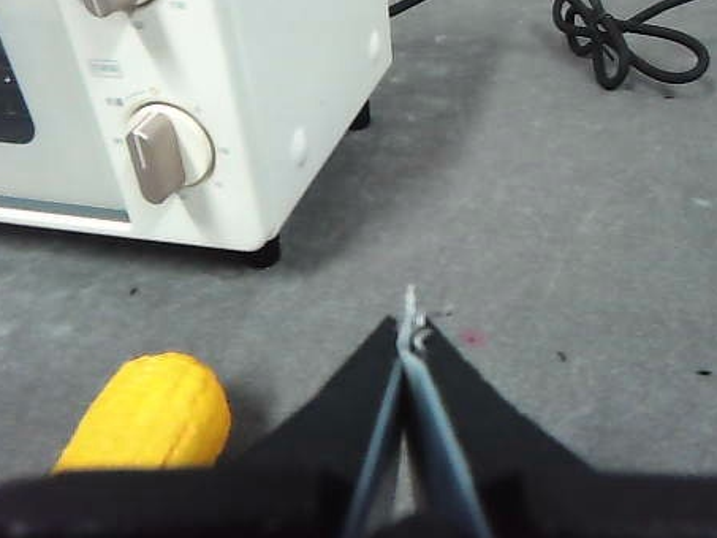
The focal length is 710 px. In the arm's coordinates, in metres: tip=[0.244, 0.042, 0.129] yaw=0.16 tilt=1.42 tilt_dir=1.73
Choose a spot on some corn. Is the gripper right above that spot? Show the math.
Corn: at (159, 415)
Going straight down, the gripper lands: below the image
Gap right in the image ~ -0.078 m
Gap up in the image ~ 0.056 m
Image right, in the arm's axes = (cos(yaw), sin(yaw)) = (cos(0.16), sin(0.16)) = (0.987, 0.159)
Image up, in the arm's axes = (-sin(yaw), cos(yaw)) = (-0.159, 0.987)
Move = gap right * image right + gap up * image up = -0.078 * (0.987, 0.159) + 0.056 * (-0.159, 0.987) = (-0.086, 0.043) m
Target = tip + move = (0.244, 0.042) + (-0.086, 0.043) = (0.158, 0.085) m
Length of the move = sqrt((-0.086)**2 + 0.043**2) = 0.096 m
Lined up (within 0.02 m)? 0.096 >= 0.02, so no
